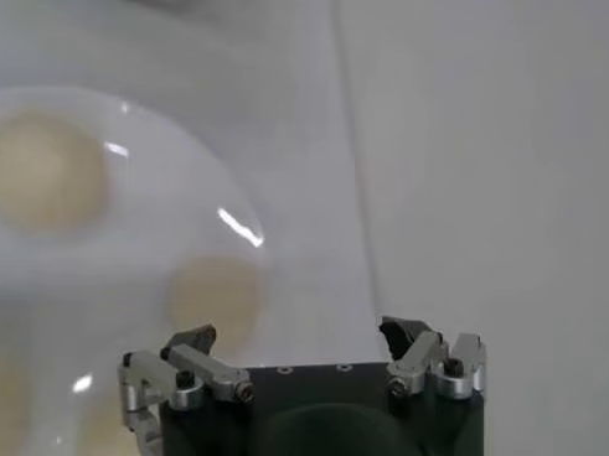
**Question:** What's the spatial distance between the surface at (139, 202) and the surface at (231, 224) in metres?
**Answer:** About 0.098 m

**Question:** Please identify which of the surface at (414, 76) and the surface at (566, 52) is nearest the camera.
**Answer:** The surface at (566, 52)

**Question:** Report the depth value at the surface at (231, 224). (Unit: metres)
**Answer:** About 0.413 m

